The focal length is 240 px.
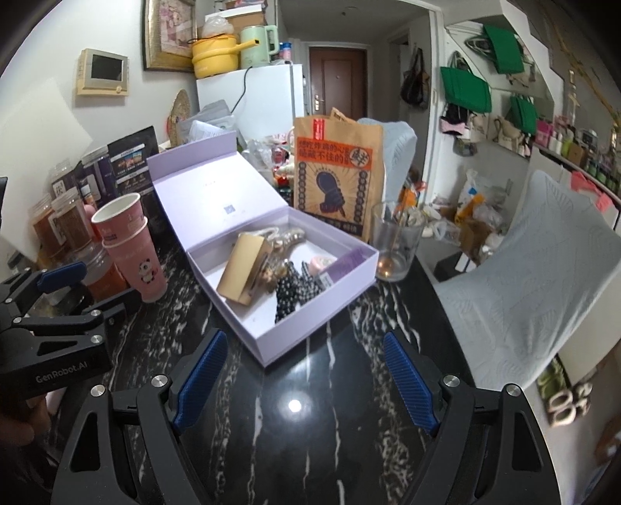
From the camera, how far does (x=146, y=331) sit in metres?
0.309

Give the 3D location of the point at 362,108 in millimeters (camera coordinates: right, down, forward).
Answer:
(939, -2587, 3261)

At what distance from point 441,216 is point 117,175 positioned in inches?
88.08

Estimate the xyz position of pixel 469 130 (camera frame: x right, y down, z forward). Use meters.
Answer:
(1.323, -1.085, 1.364)

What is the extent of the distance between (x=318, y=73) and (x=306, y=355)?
4.054 meters

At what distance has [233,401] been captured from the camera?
0.235 meters

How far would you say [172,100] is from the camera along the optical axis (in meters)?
0.760

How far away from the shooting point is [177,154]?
1.404 feet

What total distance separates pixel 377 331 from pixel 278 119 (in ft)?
3.435

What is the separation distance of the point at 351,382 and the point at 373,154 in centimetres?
32.9

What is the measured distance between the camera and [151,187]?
42.9 cm

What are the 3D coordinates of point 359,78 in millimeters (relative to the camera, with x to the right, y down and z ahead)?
(863, -3000, 2907)

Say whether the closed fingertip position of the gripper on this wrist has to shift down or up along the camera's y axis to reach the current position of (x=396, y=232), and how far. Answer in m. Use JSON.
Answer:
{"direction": "up", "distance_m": 0.081}

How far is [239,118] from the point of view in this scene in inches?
37.34

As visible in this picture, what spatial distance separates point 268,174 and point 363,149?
25.8 centimetres

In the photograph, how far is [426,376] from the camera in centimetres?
7.7

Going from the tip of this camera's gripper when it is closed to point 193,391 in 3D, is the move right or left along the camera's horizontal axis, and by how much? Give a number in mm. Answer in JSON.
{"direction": "left", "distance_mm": 44}

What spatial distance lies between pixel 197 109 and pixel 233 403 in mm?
1355

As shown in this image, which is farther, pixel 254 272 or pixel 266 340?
pixel 254 272

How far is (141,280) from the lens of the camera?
1.051ft

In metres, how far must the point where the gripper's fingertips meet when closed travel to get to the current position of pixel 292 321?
0.143

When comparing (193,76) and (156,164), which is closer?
(156,164)

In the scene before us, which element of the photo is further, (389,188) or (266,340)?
(389,188)

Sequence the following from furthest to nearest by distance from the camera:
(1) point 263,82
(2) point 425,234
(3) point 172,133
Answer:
(2) point 425,234 > (1) point 263,82 > (3) point 172,133

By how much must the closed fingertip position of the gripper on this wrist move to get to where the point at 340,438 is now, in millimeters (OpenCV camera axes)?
(35, 144, 70)

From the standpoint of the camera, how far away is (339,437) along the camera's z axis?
20.1cm

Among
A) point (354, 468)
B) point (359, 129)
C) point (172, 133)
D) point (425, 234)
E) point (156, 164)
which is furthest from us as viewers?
point (425, 234)
